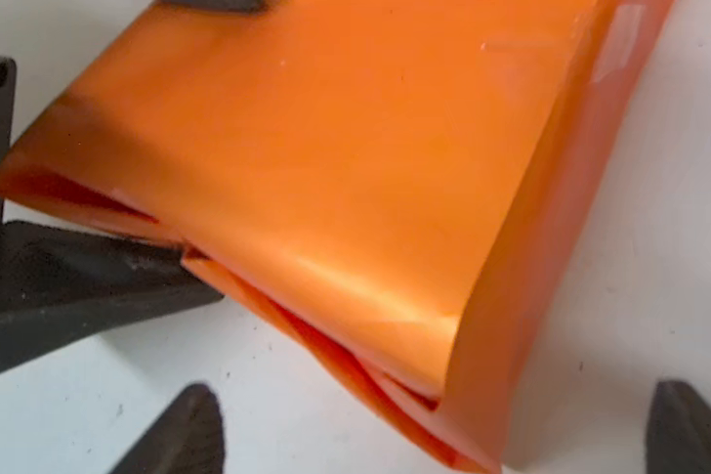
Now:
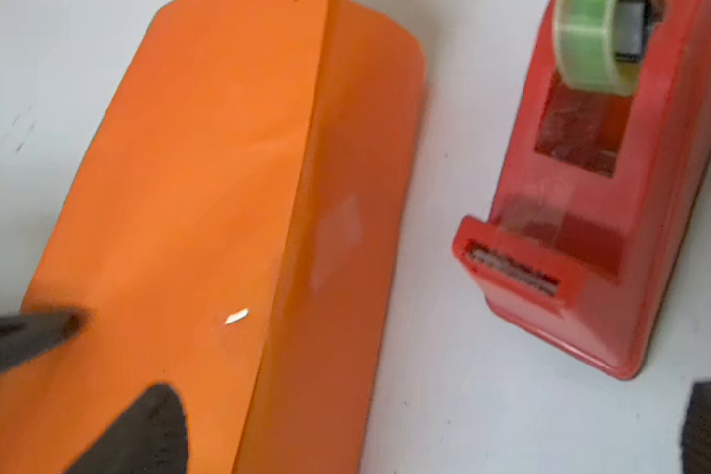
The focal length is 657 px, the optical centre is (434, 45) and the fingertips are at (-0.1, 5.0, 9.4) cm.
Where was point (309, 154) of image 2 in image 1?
out of view
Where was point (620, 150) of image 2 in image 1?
out of view
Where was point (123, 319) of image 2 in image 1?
[335, 16]
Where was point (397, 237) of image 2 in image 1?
[628, 101]
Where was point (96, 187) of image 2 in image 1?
out of view
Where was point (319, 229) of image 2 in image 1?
[615, 14]
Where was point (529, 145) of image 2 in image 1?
out of view
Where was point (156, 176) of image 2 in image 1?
out of view
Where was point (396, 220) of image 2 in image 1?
[633, 82]
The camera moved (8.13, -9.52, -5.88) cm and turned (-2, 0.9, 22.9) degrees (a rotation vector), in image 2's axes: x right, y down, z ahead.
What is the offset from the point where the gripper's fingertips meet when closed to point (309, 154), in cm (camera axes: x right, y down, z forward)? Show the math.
Match in image 1: out of view, so can't triangulate
Depth ≈ 24.3 cm
Right of the camera ≈ -4.6 cm
Down from the camera ≈ 3.8 cm
Offset = (right, down, depth) - fingertips = (-4.6, 3.8, 24.3) - (-0.1, 5.0, 9.4) = (-4.5, -1.2, 14.9) cm
Between the fingers? no
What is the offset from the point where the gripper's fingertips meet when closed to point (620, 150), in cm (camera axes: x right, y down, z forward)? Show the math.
Match in image 1: out of view, so can't triangulate
Depth ≈ 21.3 cm
Right of the camera ≈ 6.0 cm
Down from the camera ≈ 3.2 cm
Offset = (right, down, depth) - fingertips = (6.0, 3.2, 21.3) - (-0.1, 5.0, 9.4) = (6.1, -1.8, 11.9) cm
Between the fingers? no
